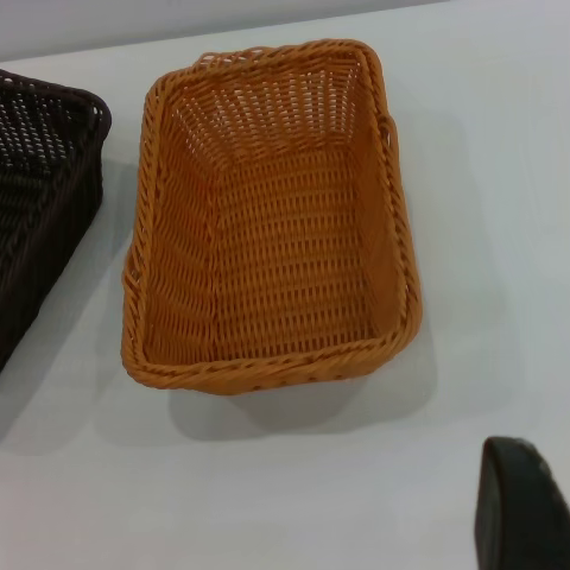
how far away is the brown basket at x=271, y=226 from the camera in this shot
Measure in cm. 58.8 cm from the camera.
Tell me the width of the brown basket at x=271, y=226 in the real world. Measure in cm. The brown basket at x=271, y=226: about 19.1 cm.
